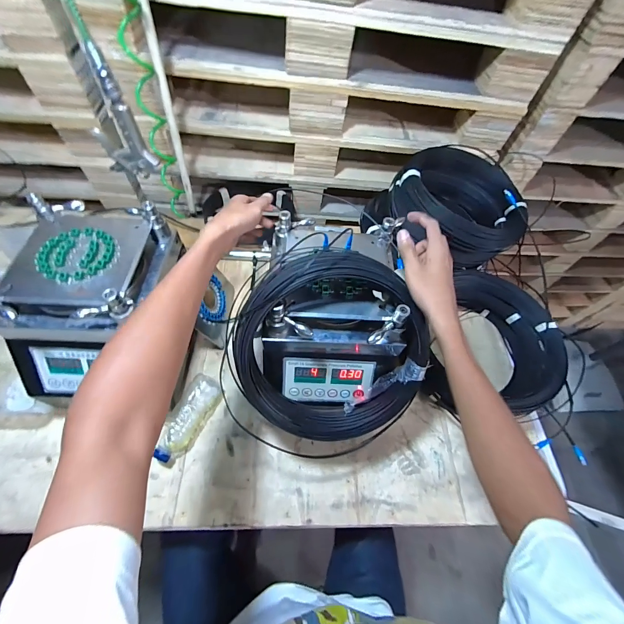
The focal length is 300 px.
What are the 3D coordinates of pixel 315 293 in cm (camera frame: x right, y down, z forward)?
(0.6, -2.7, 45.8)

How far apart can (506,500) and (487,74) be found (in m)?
0.869

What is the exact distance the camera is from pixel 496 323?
0.761 m

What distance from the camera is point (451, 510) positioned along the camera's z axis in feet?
1.845

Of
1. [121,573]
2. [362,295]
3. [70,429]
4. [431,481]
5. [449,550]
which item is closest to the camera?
[121,573]

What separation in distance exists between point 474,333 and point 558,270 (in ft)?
2.628

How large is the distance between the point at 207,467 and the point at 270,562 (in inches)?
33.81

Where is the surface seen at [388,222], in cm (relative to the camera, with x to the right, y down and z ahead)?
(12.9, -14.9, 50.7)

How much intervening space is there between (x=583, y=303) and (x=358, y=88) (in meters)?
1.647

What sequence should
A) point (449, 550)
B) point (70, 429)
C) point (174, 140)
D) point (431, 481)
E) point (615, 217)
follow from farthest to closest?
point (449, 550)
point (615, 217)
point (174, 140)
point (431, 481)
point (70, 429)

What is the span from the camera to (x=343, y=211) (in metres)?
1.028

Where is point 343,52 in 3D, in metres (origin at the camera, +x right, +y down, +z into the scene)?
(0.068, -0.560, 0.656)

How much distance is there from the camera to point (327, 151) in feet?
2.731

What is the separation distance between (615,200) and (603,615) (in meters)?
1.259

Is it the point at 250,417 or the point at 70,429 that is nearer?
the point at 70,429

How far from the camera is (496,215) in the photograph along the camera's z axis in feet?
2.582

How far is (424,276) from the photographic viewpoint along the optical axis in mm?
404

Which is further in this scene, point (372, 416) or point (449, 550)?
point (449, 550)

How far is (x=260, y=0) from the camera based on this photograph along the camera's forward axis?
0.598 meters

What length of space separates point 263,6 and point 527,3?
52.3 centimetres

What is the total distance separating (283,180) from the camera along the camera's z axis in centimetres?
90.4

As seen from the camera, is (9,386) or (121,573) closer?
(121,573)

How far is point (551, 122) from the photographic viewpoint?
2.491 feet
